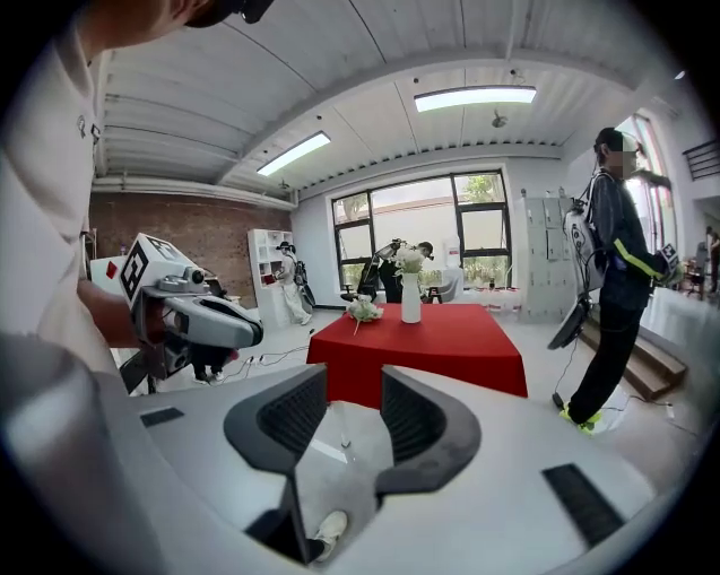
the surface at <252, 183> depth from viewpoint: 9.2 ft
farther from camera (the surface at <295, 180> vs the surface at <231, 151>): the surface at <295, 180>
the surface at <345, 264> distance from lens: 13.3 ft
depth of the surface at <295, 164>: 8.2 ft
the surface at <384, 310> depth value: 3.5 ft
